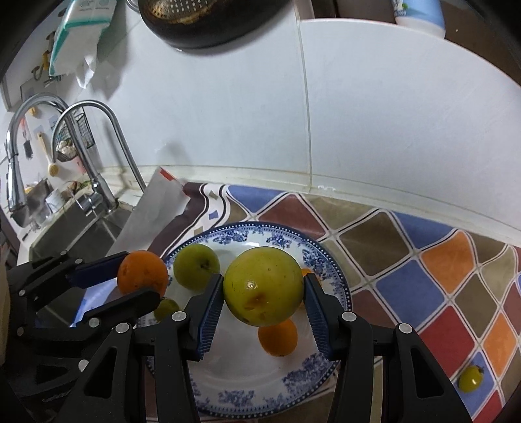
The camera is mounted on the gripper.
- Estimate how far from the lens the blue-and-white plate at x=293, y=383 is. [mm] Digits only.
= 116
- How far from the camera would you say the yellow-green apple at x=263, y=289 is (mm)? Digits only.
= 95
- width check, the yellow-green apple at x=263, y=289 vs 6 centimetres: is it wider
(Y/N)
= N
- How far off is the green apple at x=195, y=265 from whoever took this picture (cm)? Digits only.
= 18.2
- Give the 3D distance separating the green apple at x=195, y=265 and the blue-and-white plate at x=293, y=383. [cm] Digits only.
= 13.7
